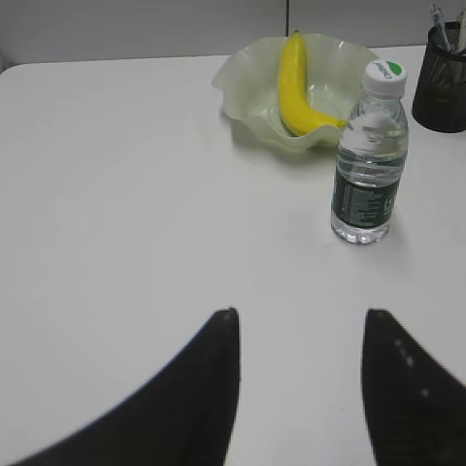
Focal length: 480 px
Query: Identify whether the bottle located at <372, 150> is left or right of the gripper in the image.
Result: My answer: right.
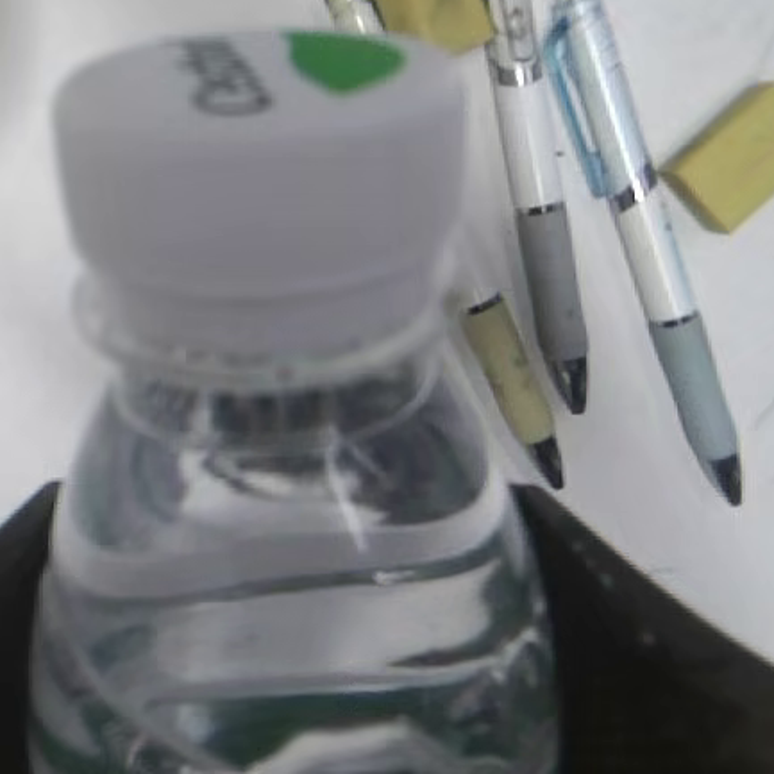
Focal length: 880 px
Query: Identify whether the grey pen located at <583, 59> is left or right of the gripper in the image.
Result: My answer: right.
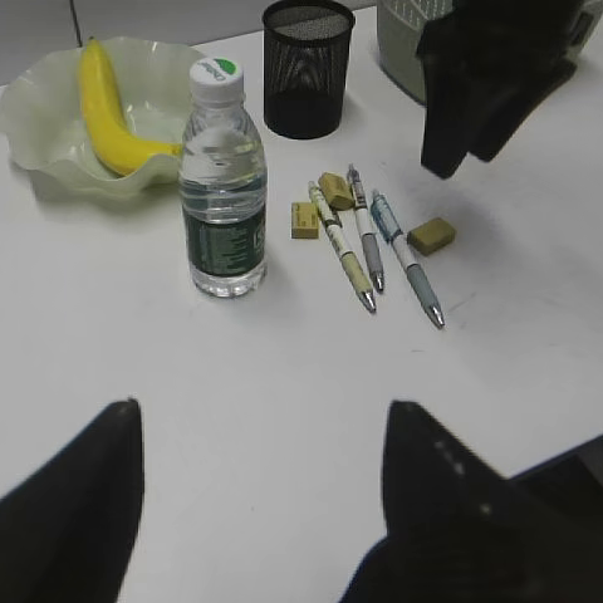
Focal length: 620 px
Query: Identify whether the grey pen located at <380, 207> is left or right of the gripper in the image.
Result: My answer: right.
